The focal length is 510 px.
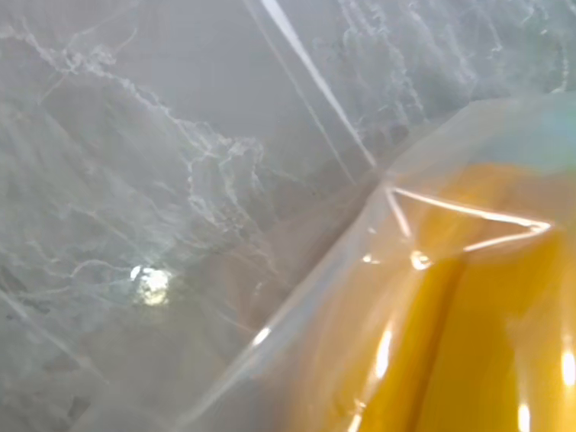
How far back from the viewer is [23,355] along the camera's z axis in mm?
114

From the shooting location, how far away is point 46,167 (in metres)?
0.12

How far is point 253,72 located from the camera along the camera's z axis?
0.16m

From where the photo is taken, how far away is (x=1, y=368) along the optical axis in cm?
11.1

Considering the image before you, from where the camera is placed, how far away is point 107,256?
128mm

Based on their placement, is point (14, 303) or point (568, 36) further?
point (568, 36)

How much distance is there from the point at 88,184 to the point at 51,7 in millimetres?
46

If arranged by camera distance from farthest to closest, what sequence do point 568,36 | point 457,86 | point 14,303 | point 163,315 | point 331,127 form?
point 568,36 > point 457,86 > point 331,127 > point 163,315 > point 14,303

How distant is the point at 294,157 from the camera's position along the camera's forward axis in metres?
0.16

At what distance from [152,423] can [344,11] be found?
139mm

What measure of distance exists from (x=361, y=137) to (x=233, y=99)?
48mm

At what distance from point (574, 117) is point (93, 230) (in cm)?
20.7

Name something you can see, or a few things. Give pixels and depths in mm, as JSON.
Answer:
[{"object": "bananas", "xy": [499, 404], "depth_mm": 123}]

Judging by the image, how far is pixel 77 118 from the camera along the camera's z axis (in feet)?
0.42

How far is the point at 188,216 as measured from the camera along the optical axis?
5.60 inches

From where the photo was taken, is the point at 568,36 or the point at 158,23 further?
the point at 568,36

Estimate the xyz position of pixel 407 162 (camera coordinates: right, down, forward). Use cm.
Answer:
(3.8, -1.7, 18.9)

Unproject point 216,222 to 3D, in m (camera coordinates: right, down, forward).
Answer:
(-0.022, 0.002, 0.147)
